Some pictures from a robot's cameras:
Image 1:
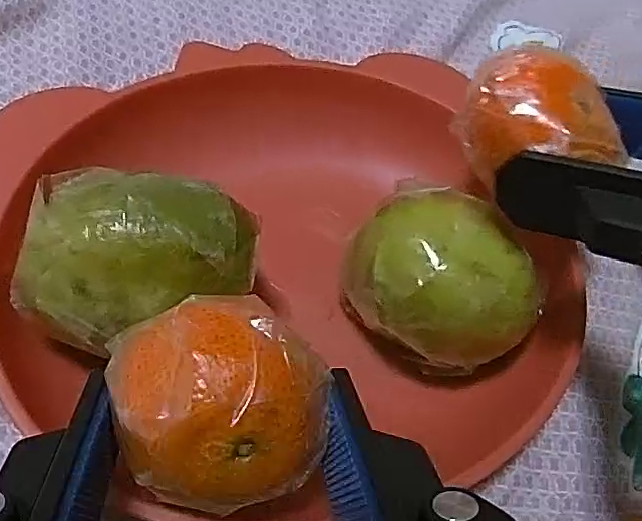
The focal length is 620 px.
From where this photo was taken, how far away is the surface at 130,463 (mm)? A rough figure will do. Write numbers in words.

Ninety-nine millimetres.

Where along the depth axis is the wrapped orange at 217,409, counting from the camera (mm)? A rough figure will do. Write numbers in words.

Ninety-five millimetres.

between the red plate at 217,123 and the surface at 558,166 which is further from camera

The red plate at 217,123.

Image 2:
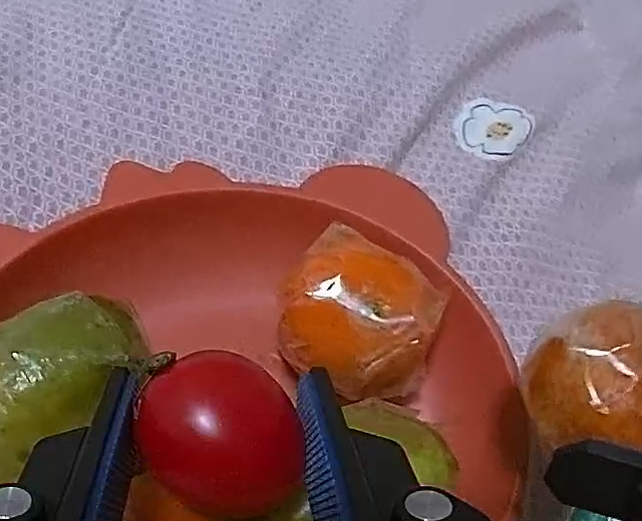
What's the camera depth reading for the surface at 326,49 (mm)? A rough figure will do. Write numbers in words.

Two hundred twenty-eight millimetres.

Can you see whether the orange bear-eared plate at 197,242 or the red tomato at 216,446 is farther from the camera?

The orange bear-eared plate.

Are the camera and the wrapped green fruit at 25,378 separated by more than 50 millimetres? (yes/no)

Yes.

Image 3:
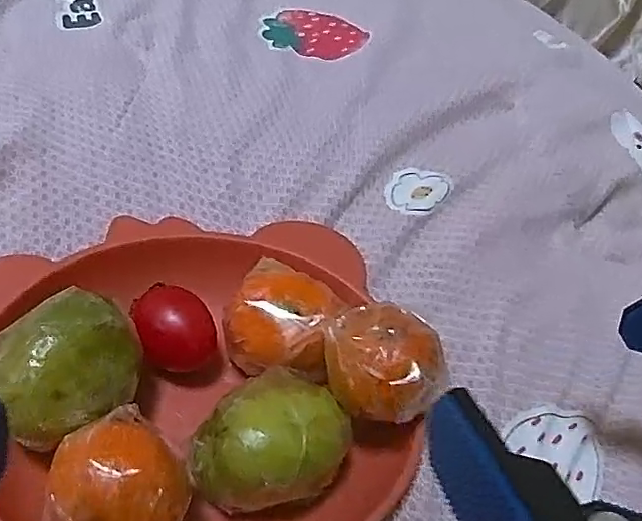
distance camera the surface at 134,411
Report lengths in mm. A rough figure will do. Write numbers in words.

One hundred seventy-one millimetres.

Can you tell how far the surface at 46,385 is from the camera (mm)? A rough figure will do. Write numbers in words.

One hundred sixty-four millimetres.

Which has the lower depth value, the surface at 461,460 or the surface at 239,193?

The surface at 461,460.

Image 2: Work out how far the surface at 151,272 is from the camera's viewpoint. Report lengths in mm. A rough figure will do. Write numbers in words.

One hundred sixty-two millimetres.

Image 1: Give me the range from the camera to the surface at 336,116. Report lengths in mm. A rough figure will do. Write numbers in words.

One hundred eighty-eight millimetres.

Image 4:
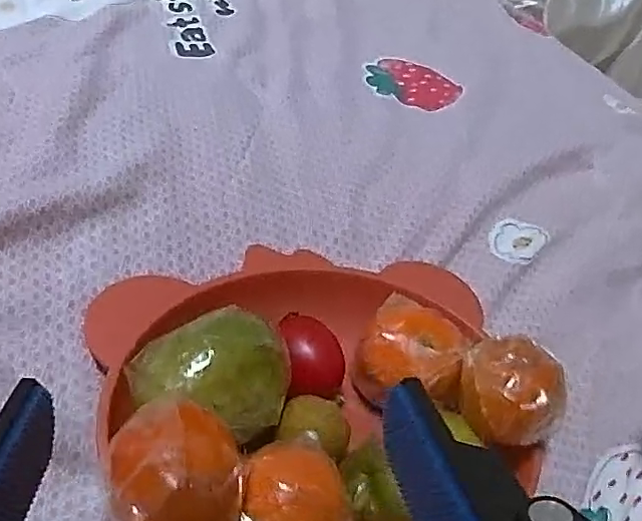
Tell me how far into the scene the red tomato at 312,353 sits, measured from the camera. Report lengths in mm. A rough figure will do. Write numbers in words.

Two hundred seventeen millimetres.

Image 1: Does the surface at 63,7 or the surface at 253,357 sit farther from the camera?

The surface at 63,7.

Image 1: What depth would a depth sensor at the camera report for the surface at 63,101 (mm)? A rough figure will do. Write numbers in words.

One hundred fifty-nine millimetres.

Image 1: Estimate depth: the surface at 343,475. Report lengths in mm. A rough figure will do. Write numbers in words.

Ninety-eight millimetres.

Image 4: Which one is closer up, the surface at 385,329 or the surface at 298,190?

The surface at 385,329.

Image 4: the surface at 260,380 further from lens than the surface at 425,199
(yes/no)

No.

